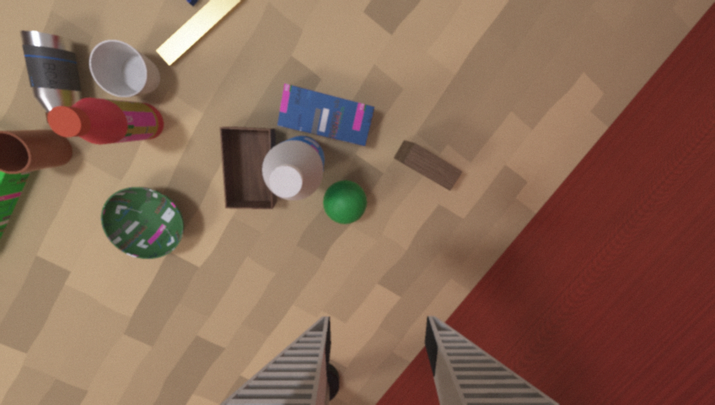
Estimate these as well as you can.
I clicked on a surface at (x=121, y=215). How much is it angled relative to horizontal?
47°.
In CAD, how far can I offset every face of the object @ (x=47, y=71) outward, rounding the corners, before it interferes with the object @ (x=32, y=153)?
1.8cm.
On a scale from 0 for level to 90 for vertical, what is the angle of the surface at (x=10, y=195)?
90°.
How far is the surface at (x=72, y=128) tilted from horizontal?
0°.
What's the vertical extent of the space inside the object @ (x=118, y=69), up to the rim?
4.3cm.
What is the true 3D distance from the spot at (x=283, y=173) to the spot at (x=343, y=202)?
15.2cm.
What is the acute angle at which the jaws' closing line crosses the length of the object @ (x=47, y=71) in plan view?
86°.
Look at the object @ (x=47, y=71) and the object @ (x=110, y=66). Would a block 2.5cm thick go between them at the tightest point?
Yes.
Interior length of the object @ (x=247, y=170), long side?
11.0cm.
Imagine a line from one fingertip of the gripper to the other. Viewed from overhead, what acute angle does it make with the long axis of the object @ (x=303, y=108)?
14°.
